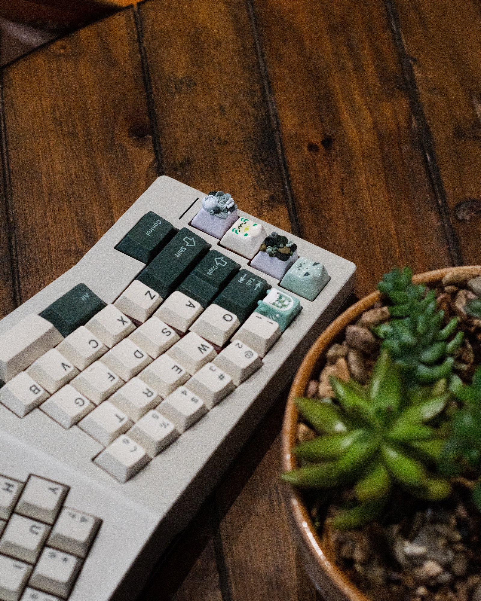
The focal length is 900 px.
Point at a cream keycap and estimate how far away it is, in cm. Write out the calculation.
Position in the image: (67, 406)
Edge pixels: (40, 408), (93, 404)
Size in the image = √((93 − 40)² + (408 − 404)²) = 53 px
Actual size ≈ 2.5 cm
Distance = focal length × actual size ÷ size in the image = 900 × 2.5 ÷ 53 = 42.5 cm
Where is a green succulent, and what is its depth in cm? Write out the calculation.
Position in the image: (372, 442)
Edge pixels: (301, 487), (448, 392)
Size in the image = √((448 − 301)² + (487 − 392)²) = 175 px
Actual size ≈ 7.1 cm
Distance = focal length × actual size ÷ size in the image = 900 × 7.1 ÷ 175 = 36.5 cm
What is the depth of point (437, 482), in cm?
35.7
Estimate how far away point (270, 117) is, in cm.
55.6
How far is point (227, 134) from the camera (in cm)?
55.1
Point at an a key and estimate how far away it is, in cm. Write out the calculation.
Position in the image: (174, 262)
Edge pixels: (150, 287), (199, 235)
Size in the image = √((199 − 150)² + (287 − 235)²) = 71 px
Actual size ≈ 3.6 cm
Distance = focal length × actual size ÷ size in the image = 900 × 3.6 ÷ 71 = 45.6 cm
